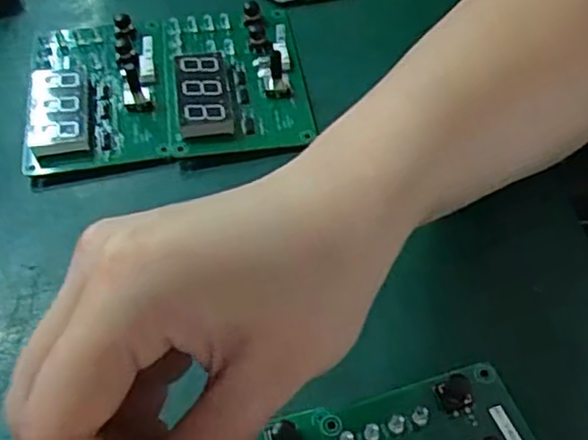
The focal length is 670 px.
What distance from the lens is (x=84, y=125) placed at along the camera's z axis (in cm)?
35.4

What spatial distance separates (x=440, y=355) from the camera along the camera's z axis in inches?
12.77

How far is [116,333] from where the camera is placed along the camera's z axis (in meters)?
0.158

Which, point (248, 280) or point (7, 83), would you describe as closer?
point (248, 280)

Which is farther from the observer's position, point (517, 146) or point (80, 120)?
point (80, 120)

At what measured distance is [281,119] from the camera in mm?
364

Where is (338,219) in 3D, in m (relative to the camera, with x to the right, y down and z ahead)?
(0.012, 0.000, 0.189)

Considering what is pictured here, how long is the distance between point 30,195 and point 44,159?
0.067 ft

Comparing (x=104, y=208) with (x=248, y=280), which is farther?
(x=104, y=208)

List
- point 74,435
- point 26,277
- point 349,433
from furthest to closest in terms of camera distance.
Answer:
point 26,277 → point 349,433 → point 74,435

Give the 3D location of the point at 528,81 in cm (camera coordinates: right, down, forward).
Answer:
(9.4, -5.6, 26.8)

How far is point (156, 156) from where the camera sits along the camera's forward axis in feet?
1.163

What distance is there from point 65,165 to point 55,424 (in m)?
0.214

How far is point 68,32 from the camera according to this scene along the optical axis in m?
0.413

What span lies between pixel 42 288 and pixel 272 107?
0.495 ft

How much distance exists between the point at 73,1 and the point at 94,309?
1.148ft

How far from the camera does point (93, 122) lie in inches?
14.31

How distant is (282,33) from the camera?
0.417 m

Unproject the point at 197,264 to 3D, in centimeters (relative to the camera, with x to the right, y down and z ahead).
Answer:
(-2.3, 1.1, 16.5)

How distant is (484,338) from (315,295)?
17.5cm

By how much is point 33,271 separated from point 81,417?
0.175 meters

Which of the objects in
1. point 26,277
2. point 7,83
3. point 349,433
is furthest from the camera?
point 7,83

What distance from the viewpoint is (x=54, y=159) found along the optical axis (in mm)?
350
